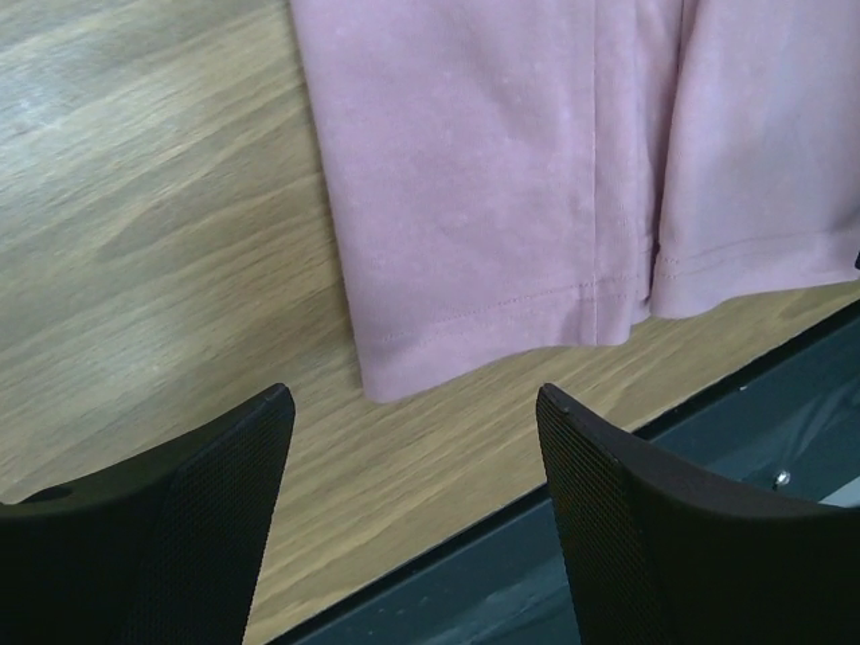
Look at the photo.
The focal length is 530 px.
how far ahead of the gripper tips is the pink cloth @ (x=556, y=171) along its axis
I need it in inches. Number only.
3.4
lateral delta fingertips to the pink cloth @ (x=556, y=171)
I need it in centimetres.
right 5.2
